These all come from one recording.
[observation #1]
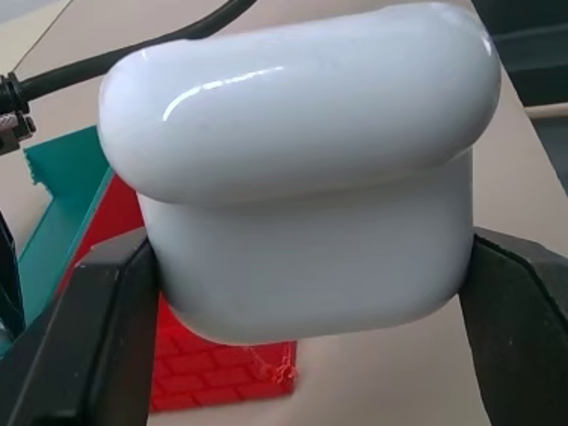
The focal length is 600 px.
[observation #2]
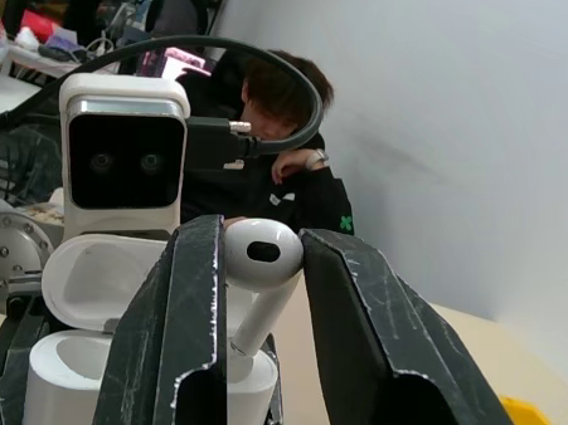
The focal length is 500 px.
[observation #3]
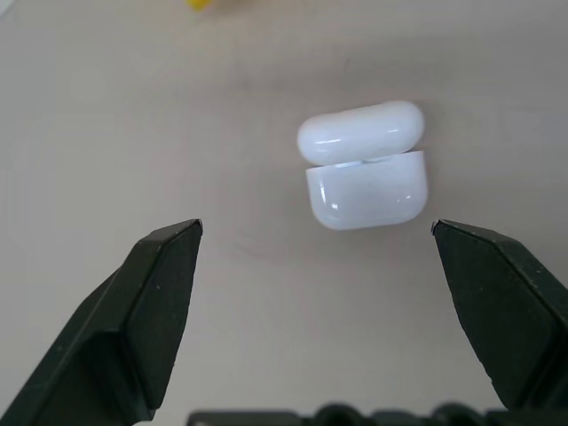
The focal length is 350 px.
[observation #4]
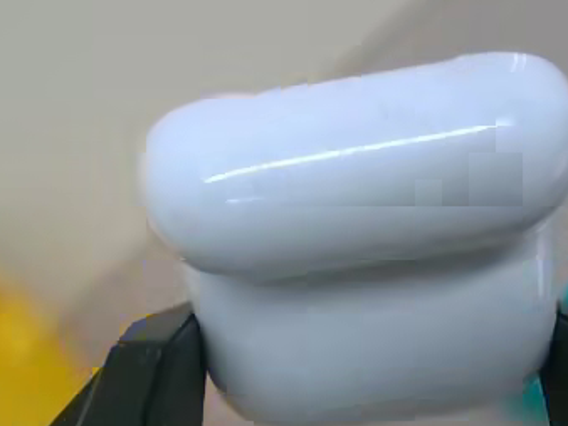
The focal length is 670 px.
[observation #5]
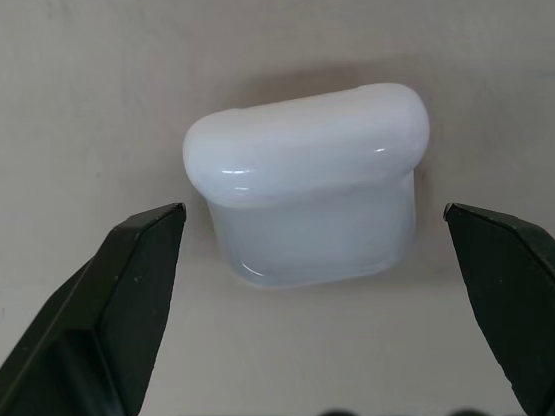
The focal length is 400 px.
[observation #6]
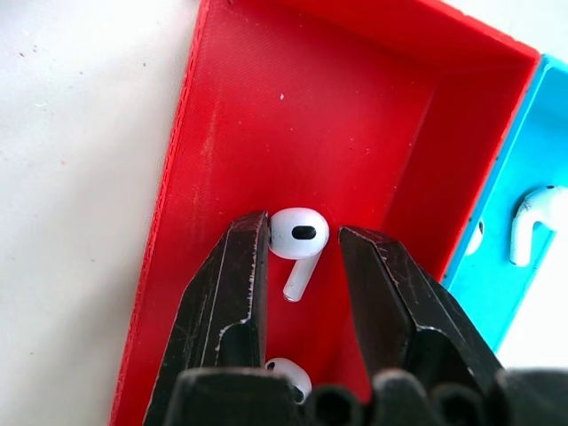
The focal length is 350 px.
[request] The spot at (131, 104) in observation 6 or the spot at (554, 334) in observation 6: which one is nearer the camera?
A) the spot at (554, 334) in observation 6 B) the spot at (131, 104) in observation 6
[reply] B)
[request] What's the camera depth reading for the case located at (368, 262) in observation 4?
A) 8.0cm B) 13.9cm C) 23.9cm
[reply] A)
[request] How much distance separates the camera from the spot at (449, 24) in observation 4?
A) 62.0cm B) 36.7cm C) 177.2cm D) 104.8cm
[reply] B)
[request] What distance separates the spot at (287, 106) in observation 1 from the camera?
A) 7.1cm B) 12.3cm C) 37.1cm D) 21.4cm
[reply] A)
